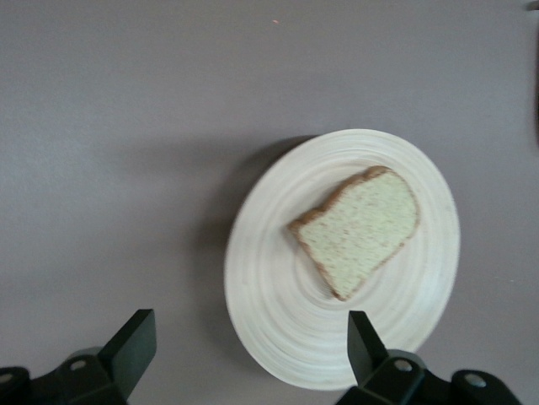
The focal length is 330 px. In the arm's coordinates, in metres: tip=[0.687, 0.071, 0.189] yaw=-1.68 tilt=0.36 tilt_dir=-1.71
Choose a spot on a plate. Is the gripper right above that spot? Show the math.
Plate: at (290, 324)
Spot straight below the gripper: (198, 249)
Error right in the picture ≈ 0.098 m
Error up in the picture ≈ -0.093 m
Picture right, in the arm's axes = (cos(yaw), sin(yaw)) = (cos(-1.68), sin(-1.68)) = (-0.109, -0.994)
Picture up, in the arm's axes = (-sin(yaw), cos(yaw)) = (0.994, -0.109)
Move = error right * picture right + error up * picture up = 0.098 * (-0.109, -0.994) + (-0.093) * (0.994, -0.109) = (-0.103, -0.087) m
Goal = tip + move = (0.687, 0.071) + (-0.103, -0.087) = (0.584, -0.016) m
Distance to move = sqrt((-0.103)^2 + (-0.087)^2) = 0.135 m
Lined up (within 0.02 m)? 0.135 >= 0.02, so no
